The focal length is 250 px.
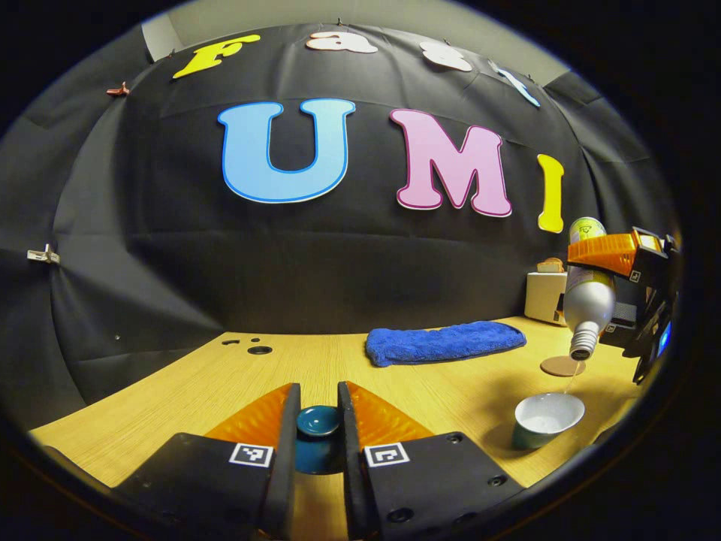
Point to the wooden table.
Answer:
(200, 383)

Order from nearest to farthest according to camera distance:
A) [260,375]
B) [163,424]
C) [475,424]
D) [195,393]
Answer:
[163,424]
[475,424]
[195,393]
[260,375]

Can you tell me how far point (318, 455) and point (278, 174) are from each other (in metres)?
0.55

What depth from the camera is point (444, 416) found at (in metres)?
0.24

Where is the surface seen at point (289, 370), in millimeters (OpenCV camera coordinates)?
(-123, 205, 395)

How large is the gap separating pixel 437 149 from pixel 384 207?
0.804 feet

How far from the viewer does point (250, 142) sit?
451 mm

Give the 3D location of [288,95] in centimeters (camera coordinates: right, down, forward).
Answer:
(-15.8, -51.3, 44.9)

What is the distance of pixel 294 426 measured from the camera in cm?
9.2

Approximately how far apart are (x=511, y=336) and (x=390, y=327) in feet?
1.09

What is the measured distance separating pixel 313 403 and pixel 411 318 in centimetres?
43.6

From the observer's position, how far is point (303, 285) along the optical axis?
0.58m

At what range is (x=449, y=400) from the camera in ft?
0.91

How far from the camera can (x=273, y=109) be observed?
0.44 metres

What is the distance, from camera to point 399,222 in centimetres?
58.0

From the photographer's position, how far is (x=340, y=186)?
0.53 metres

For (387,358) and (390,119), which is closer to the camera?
(387,358)

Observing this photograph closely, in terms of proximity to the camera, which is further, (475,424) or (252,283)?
(252,283)
